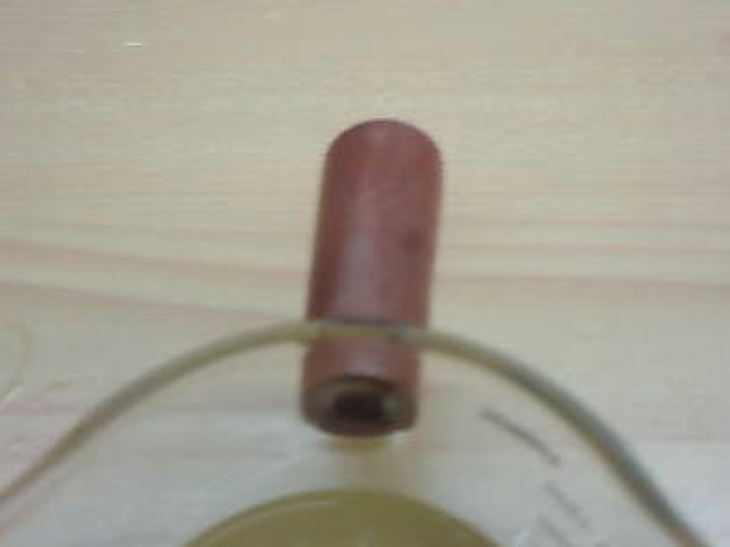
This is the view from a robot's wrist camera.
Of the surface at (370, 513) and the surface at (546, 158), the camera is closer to the surface at (370, 513).
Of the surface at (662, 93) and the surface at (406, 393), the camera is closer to the surface at (406, 393).
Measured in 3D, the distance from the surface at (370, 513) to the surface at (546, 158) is 9.6 centimetres.
